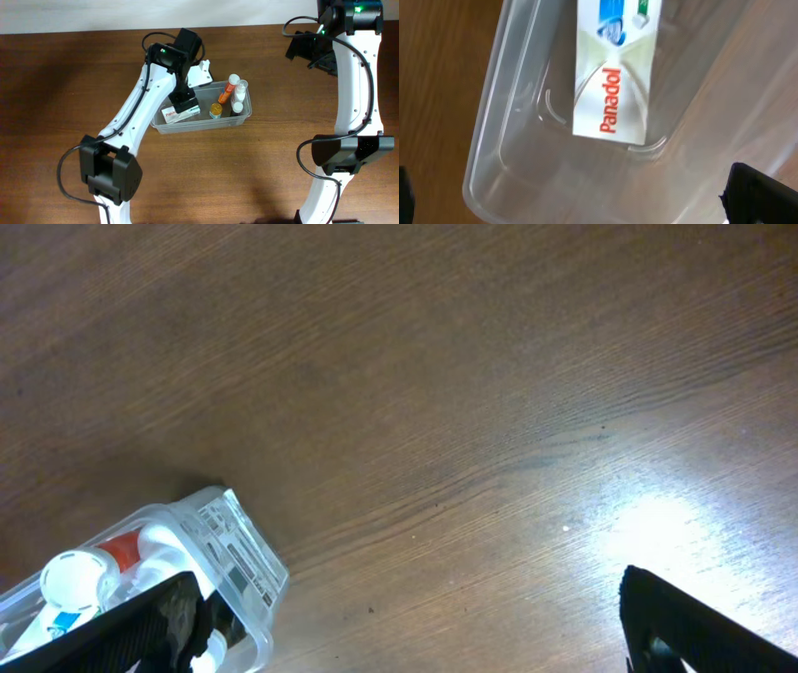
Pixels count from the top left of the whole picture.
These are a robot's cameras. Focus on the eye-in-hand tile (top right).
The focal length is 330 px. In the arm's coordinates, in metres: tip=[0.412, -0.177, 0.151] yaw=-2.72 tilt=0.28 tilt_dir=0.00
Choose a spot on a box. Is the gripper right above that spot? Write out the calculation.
Box: at (616, 48)
Where the gripper would land: (620, 57)
Gap right in the image ≈ -0.003 m
Gap up in the image ≈ 0.006 m
Image right, in the arm's axes = (cos(yaw), sin(yaw)) = (cos(-2.72), sin(-2.72)) = (-0.912, -0.409)
Image up, in the arm's axes = (-sin(yaw), cos(yaw)) = (0.409, -0.912)
Move = gap right * image right + gap up * image up = -0.003 * (-0.912, -0.409) + 0.006 * (0.409, -0.912) = (0.005, -0.004) m
New position = tip + move = (0.412, -0.177) + (0.005, -0.004) = (0.417, -0.181) m
Distance to move = sqrt(0.005^2 + (-0.004)^2) = 0.006 m
Lined up (within 0.02 m)? 0.006 < 0.02, so yes
